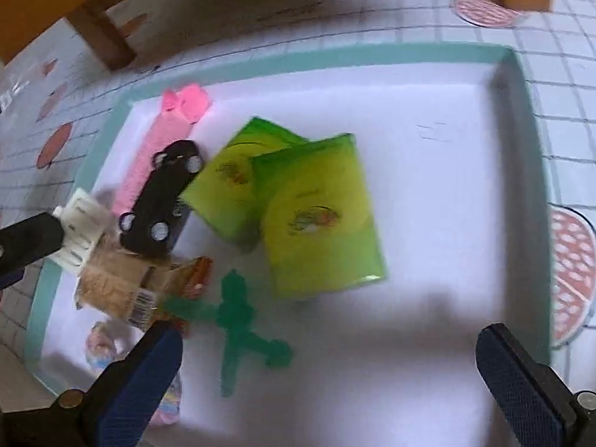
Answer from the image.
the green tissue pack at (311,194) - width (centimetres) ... 5
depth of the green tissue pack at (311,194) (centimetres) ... 14
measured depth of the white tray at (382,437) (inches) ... 5
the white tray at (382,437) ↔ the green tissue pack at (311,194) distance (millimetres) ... 105
